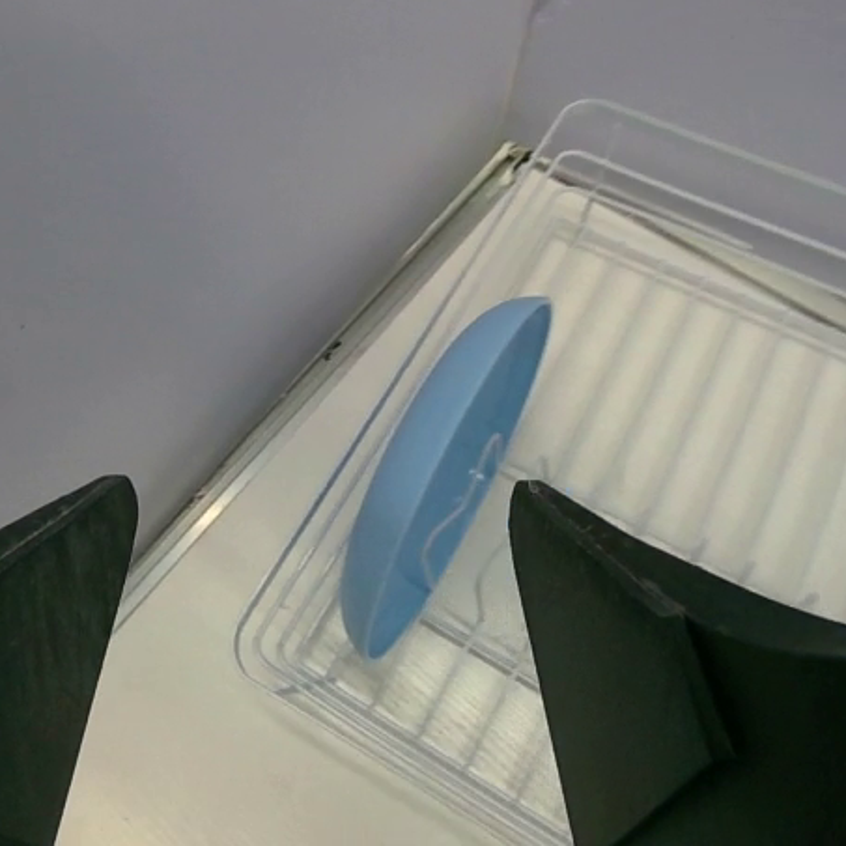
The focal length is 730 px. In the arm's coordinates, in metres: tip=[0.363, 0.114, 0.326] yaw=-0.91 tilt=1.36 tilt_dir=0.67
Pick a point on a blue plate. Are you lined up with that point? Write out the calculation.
Blue plate: at (445, 449)
Where the gripper would land, going straight down: (355, 656)
Offset right in the image ≈ 0.037 m
Offset up in the image ≈ 0.061 m
Image right, in the arm's axes = (cos(yaw), sin(yaw)) = (cos(-0.91), sin(-0.91)) = (0.614, -0.790)
Image up, in the arm's axes = (-sin(yaw), cos(yaw)) = (0.790, 0.614)
Move = offset right × image right + offset up × image up = 0.037 × (0.614, -0.790) + 0.061 × (0.790, 0.614) = (0.071, 0.008) m
Goal = tip + move = (0.363, 0.114) + (0.071, 0.008) = (0.434, 0.122) m
Distance to move = √(0.071² + 0.008²) = 0.071 m
Lined up (within 0.02 m)? 0.071 ≥ 0.02, so no
